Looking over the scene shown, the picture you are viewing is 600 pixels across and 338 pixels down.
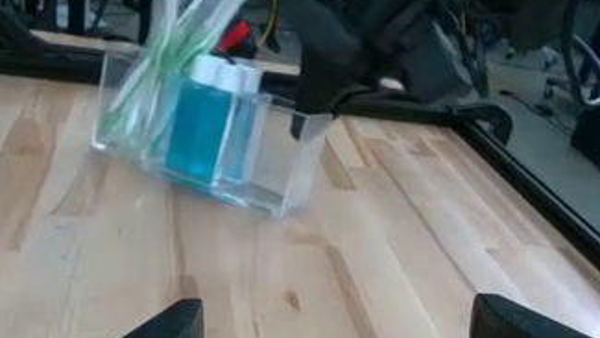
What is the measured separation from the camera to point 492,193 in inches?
23.85

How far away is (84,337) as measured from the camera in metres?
0.316

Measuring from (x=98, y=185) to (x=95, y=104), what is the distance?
177 millimetres

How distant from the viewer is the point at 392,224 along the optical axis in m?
0.506

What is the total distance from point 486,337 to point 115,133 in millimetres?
447

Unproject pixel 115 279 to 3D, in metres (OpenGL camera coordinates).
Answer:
(-0.114, -0.069, -0.367)

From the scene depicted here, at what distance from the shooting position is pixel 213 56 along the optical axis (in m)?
0.459

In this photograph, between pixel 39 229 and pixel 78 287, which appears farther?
pixel 39 229

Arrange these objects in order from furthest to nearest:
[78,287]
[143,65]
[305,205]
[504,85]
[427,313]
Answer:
[504,85] > [305,205] > [143,65] > [427,313] > [78,287]

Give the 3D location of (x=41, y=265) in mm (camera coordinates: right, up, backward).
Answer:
(-160, -60, -366)

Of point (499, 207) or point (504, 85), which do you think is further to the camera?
point (504, 85)

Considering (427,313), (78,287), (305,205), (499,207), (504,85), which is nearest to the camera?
(78,287)

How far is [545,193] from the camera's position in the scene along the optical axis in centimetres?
59.3

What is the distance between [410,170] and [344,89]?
19.8 centimetres

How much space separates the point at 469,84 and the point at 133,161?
0.279 meters

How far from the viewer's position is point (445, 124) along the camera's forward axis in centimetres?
77.1

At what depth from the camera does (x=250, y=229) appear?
452 millimetres

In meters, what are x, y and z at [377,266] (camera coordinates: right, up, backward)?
(0.057, -0.072, -0.440)

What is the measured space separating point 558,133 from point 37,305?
3894mm

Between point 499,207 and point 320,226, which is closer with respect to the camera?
point 320,226

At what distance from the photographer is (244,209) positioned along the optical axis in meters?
0.477

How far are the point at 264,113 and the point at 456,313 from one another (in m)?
0.204

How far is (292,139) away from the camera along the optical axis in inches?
18.79
